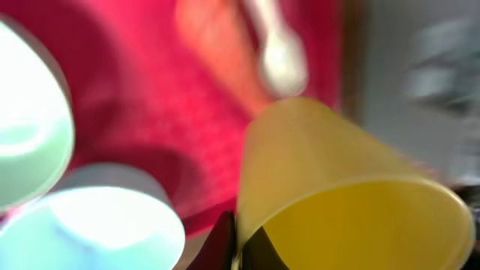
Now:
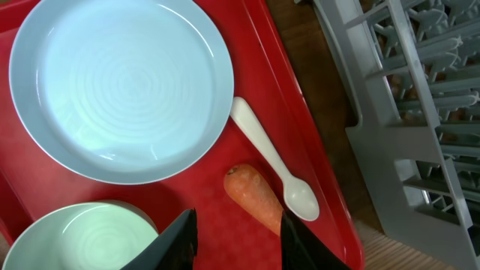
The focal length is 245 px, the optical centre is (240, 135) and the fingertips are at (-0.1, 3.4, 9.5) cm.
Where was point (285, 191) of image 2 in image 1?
[269, 45]
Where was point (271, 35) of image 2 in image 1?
out of view
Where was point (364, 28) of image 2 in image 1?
out of view
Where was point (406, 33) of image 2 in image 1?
out of view
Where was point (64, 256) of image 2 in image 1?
out of view
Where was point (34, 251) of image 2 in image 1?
out of view
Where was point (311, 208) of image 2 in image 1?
[292, 75]
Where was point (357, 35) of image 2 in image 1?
out of view
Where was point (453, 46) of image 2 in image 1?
out of view
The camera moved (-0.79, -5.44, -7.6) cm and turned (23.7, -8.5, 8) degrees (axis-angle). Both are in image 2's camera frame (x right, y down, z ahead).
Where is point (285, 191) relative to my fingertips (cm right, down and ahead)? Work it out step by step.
Match in image 1: (269, 45)
Lens distortion: small
Corrected for the turn = (269, 45) rotated by (-23.7, 8.5, -8) degrees = (299, 144)
Parallax in y = 144 − 191 = -47 px
Pixels from centre = 144 − 135 = 9 px
Depth = (focal length × move down − pixels from centre × move ahead) / parallax = (245 × (-5.44) − 9 × (-7.6)) / (-47) = (-1332.8 − (-68.4)) / (-47) = -1264.4 / (-47) = 26.9 cm
Right of the camera = (x − centre x) × depth / focal length = (285 − 240) × 26.9 / 245 = 4.9 cm
Down from the camera = (y − centre y) × depth / focal length = (191 − 135) × 26.9 / 245 = 6.1 cm
From the fingertips = (right, down, depth) − fingertips = (4.9, 6.1, 26.9) − (-0.1, 3.4, 9.5) = (5.0, 2.7, 17.4) cm
Between the fingers? no
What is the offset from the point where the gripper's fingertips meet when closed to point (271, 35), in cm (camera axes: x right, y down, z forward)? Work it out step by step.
Match in image 1: out of view, so can't triangulate
Estimated depth ≈ 24.8 cm
Right of the camera = (x − centre x) × depth / focal length = (271 − 240) × 24.8 / 245 = 3.1 cm
Down from the camera = (y − centre y) × depth / focal length = (35 − 135) × 24.8 / 245 = -10.1 cm
From the fingertips = (right, down, depth) − fingertips = (3.1, -10.1, 24.8) − (-0.1, 3.4, 9.5) = (3.2, -13.5, 15.3) cm
Between the fingers? no
